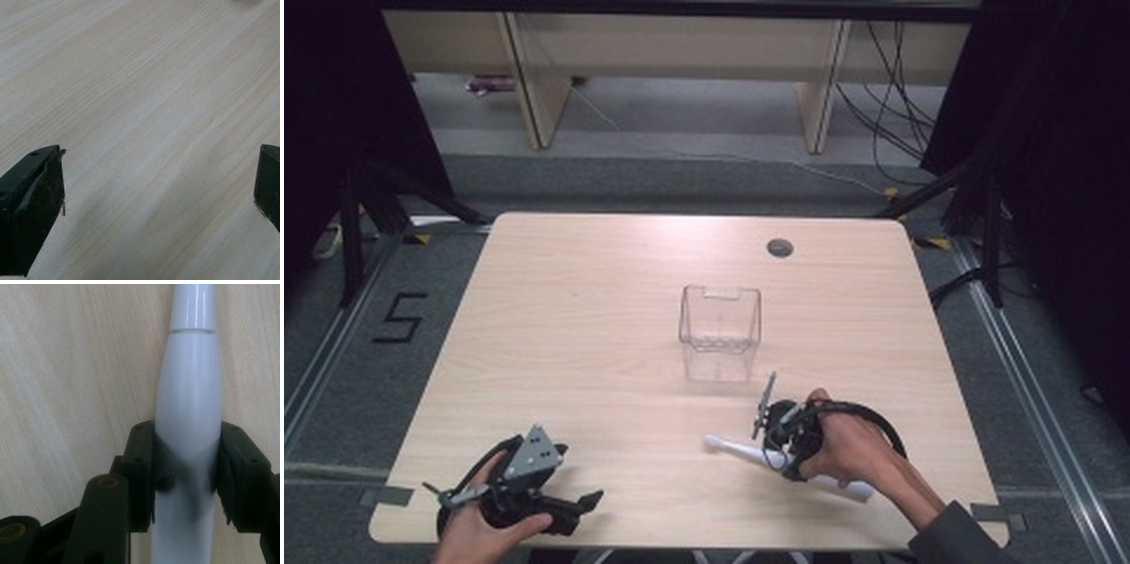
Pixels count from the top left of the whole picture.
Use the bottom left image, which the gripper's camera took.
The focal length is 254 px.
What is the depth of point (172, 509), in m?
0.088
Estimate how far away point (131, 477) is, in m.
0.072
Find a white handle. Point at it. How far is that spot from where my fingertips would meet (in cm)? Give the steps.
Where the fingertips would meet: pixel (180, 443), depth ≈ 11.2 cm
White handle: pixel (188, 401), depth ≈ 7.9 cm
Forward = object depth - fingertip depth = 7.9 - 11.2 = -3.3 cm
Right of the fingertips ≈ 0.0 cm
Down from the fingertips ≈ -1.6 cm
Straight-line distance = √(forward² + right² + down²) = √((-3.3)² + 0.0² + (-1.6)²) = 3.7 cm
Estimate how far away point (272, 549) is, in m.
0.068
